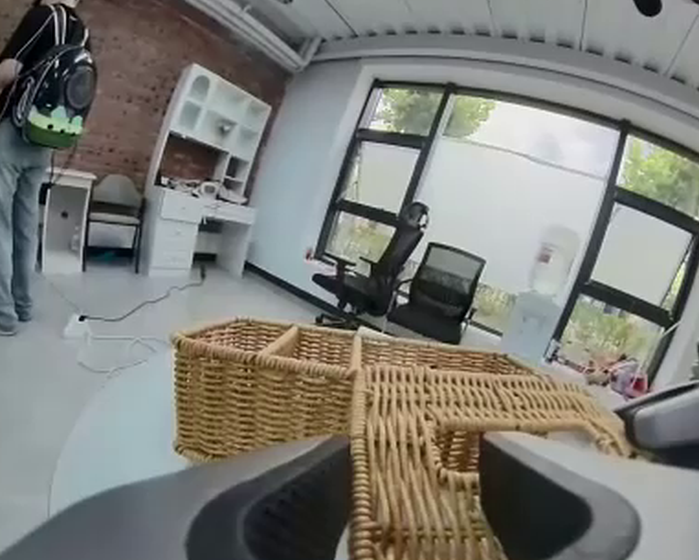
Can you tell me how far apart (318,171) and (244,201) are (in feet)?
2.735

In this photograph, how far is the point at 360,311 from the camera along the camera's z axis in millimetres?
2045

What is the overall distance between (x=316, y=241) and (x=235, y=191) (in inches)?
43.44

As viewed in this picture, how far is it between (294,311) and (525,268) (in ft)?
6.908

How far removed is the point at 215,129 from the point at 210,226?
1.075 metres

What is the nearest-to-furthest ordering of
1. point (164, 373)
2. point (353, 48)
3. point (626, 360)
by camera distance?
point (164, 373) < point (626, 360) < point (353, 48)

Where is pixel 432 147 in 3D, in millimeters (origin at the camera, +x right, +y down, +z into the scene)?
(762, -1317, 2513)

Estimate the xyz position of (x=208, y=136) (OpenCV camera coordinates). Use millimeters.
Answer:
(-1496, -1455, 2684)

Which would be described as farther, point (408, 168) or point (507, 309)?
point (408, 168)

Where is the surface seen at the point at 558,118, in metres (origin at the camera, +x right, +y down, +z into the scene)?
(1.793, -1.528, 1.862)

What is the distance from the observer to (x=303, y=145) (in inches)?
120.18

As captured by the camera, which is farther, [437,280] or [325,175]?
[325,175]

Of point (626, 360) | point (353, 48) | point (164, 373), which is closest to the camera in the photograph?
point (164, 373)

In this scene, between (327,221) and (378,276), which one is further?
(327,221)

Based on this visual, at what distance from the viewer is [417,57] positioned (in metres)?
2.269

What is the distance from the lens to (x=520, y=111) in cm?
206.2

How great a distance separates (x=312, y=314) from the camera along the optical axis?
8.649ft

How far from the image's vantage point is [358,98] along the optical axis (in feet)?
9.211

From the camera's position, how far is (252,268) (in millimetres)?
3449

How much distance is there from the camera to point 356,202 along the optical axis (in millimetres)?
3021

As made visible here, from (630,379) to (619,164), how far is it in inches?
69.37

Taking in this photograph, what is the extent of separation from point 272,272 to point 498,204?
249.7 centimetres

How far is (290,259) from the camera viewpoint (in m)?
3.092
